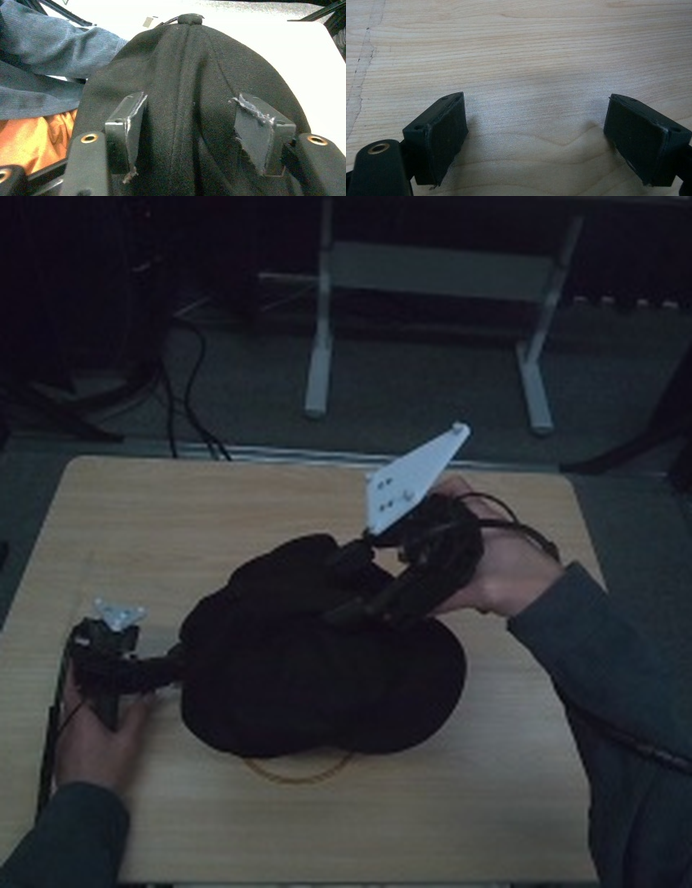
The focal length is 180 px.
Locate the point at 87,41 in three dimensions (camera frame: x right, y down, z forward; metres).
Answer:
(-0.184, -0.124, 0.380)

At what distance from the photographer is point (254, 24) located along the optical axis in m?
0.54

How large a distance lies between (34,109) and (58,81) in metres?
0.11

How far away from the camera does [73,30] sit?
1.227 feet

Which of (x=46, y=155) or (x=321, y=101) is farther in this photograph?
(x=321, y=101)

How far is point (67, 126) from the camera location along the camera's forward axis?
40.4cm

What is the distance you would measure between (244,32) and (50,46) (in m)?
0.50

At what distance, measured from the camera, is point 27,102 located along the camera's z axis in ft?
1.20

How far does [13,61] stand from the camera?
0.38 meters

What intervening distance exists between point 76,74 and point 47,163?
0.19 m

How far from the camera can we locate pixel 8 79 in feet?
1.16

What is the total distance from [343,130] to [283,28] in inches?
12.61

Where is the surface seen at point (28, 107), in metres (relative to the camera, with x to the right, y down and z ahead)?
(-0.298, 0.019, 0.365)

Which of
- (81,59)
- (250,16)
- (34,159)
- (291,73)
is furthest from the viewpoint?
(250,16)

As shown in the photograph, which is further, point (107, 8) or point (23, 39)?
point (107, 8)

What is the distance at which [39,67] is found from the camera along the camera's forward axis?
398 millimetres

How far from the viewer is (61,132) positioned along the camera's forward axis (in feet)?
1.27

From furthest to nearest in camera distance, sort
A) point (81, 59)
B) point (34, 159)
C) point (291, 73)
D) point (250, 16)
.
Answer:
point (250, 16) → point (291, 73) → point (81, 59) → point (34, 159)

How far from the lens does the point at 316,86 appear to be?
445 mm

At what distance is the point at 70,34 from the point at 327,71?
2.069 ft

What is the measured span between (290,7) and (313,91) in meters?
1.46

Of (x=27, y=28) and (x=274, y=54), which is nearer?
(x=27, y=28)

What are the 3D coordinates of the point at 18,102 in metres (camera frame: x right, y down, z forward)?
(-0.307, 0.008, 0.350)
